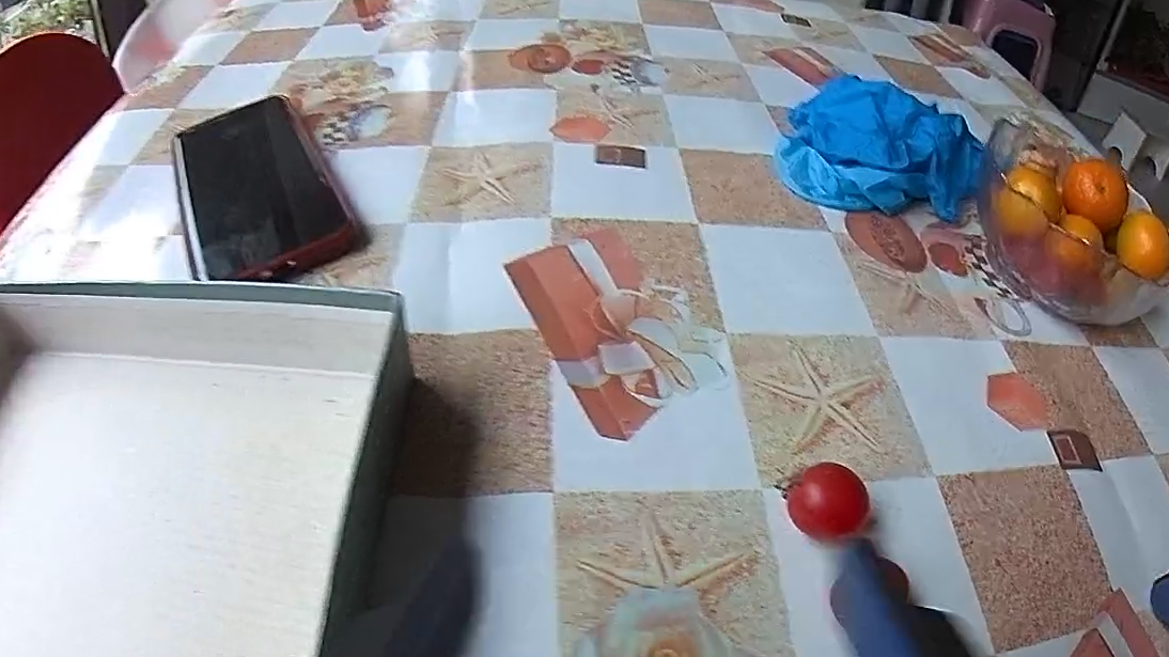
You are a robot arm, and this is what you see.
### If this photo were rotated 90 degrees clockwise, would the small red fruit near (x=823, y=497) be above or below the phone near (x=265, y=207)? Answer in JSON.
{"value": "below"}

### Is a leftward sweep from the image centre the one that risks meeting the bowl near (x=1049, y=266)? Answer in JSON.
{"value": "no"}

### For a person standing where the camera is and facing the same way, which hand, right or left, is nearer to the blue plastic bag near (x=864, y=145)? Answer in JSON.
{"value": "right"}

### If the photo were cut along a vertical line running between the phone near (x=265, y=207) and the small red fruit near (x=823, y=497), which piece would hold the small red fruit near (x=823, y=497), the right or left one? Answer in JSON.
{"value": "right"}

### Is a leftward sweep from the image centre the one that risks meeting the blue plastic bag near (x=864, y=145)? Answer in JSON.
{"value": "no"}

